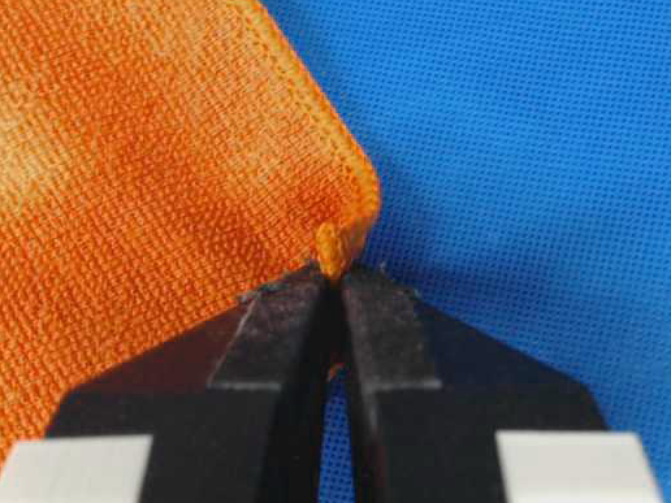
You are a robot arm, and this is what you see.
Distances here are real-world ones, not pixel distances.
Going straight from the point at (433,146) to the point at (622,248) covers 0.043 m.
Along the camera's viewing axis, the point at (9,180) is 0.175 m out.
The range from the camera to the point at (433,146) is 0.172 m.
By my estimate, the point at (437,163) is 0.172 m from the camera.
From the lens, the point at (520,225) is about 0.168 m away.
